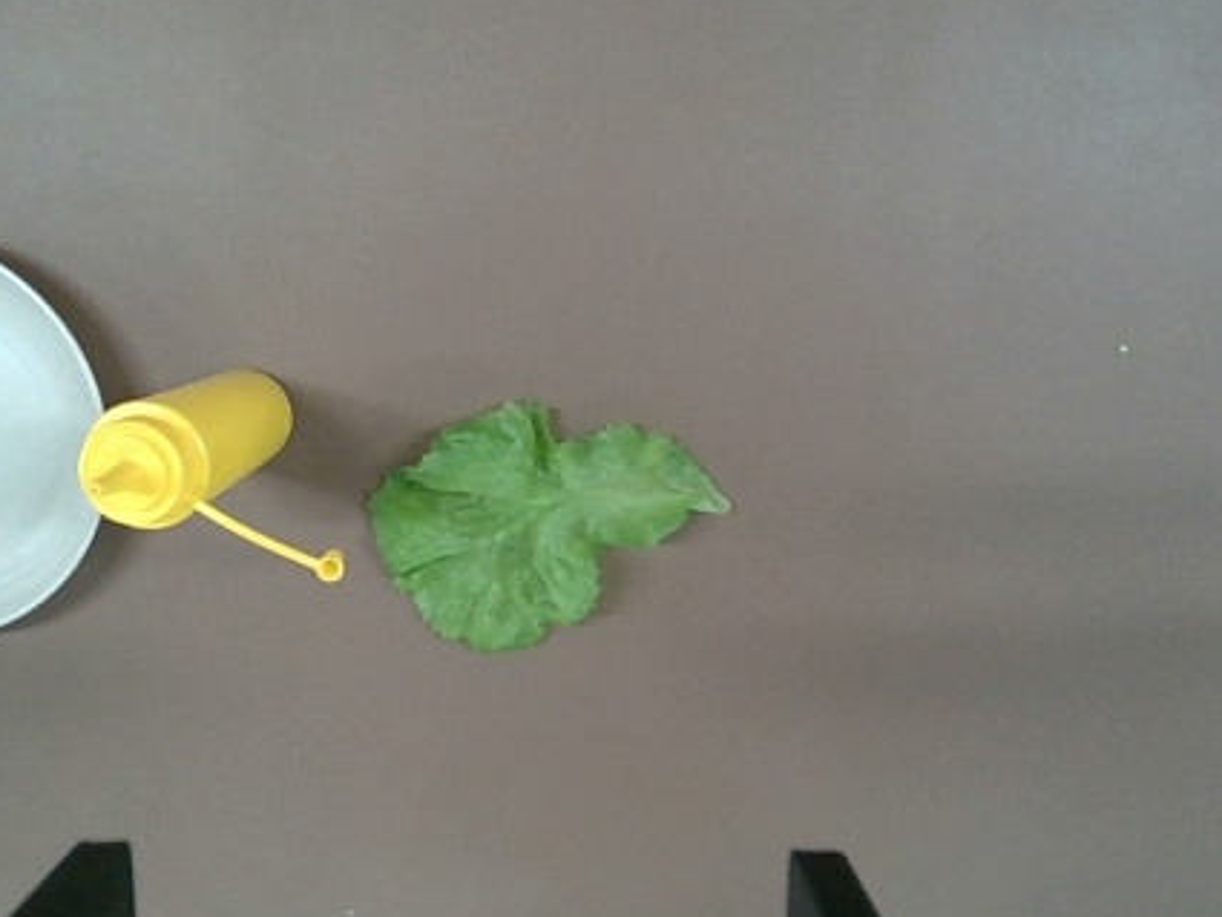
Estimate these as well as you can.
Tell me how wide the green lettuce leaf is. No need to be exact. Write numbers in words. one hundred thirty-nine millimetres
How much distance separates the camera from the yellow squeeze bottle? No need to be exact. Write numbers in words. three hundred ninety-two millimetres
